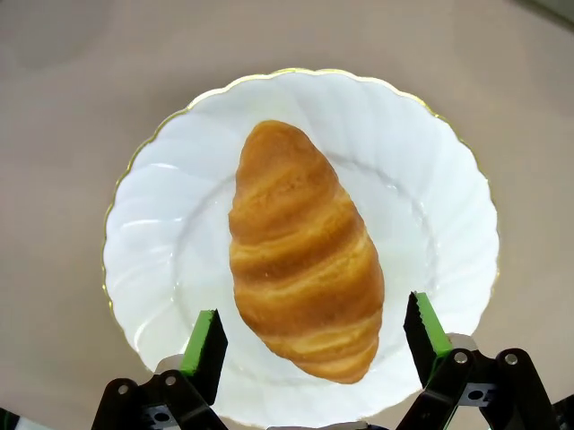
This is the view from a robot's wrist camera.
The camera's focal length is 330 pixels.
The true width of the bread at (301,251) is 6.3 centimeters.
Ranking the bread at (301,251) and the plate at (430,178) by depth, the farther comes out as the plate.
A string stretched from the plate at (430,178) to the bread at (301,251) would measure 7.6 centimeters.
